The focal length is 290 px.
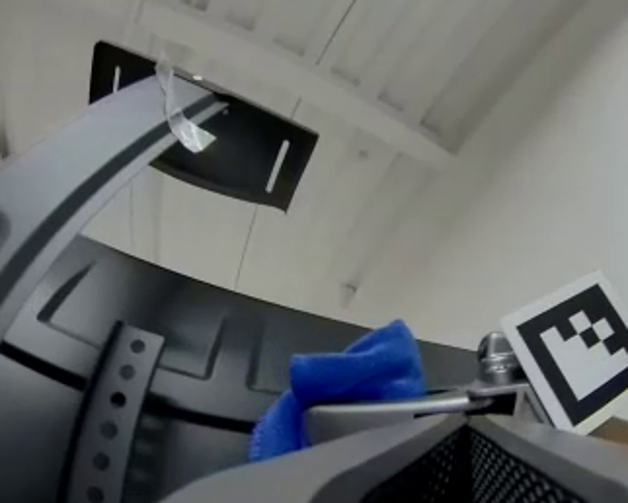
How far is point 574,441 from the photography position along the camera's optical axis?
2.06 inches

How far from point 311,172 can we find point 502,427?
1.503 metres

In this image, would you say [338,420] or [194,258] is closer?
[338,420]

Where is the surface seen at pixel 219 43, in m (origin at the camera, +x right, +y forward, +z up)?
(-0.440, 1.151, 0.817)

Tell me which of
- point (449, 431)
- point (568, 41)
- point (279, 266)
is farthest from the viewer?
point (279, 266)

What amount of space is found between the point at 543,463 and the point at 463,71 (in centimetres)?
147.0

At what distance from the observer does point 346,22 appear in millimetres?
1068

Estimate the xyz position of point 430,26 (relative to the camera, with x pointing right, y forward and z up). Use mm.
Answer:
(383, 1006, 947)

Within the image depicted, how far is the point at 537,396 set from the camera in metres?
0.087

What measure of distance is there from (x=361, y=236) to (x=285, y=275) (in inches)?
22.44

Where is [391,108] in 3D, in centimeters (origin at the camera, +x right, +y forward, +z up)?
(30.7, 126.4, 66.0)

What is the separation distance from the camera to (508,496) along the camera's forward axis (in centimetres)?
5.8

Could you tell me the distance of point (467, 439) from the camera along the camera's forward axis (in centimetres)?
8.3

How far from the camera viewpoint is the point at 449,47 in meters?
1.043

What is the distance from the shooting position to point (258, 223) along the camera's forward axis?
1.735 m

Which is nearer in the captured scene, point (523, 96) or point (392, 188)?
point (523, 96)

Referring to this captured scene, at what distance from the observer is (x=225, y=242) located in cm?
185.2

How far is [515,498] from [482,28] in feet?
4.899

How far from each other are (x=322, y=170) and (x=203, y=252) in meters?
0.911

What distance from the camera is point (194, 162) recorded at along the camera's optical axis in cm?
33.1

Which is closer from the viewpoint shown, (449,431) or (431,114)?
(449,431)

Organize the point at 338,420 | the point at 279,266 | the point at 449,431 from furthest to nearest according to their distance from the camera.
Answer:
the point at 279,266, the point at 338,420, the point at 449,431

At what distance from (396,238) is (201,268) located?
4.077 feet
